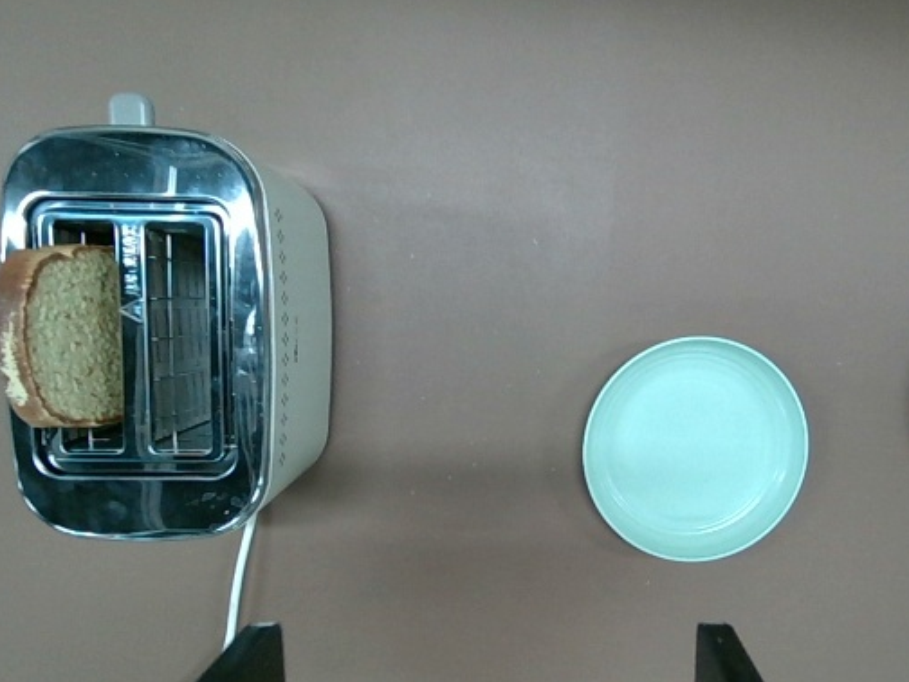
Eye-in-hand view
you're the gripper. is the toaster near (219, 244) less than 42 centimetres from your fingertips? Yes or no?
Yes.

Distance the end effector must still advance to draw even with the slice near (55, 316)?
22.7 centimetres more.

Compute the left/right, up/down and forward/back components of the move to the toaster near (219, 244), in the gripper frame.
Move the gripper 17.7 centimetres to the left, 11.7 centimetres up and 25.5 centimetres forward.

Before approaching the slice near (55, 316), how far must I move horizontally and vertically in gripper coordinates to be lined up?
The alignment correction needed for the slice near (55, 316) in gripper coordinates is 25.7 centimetres to the left and 7.5 centimetres up.

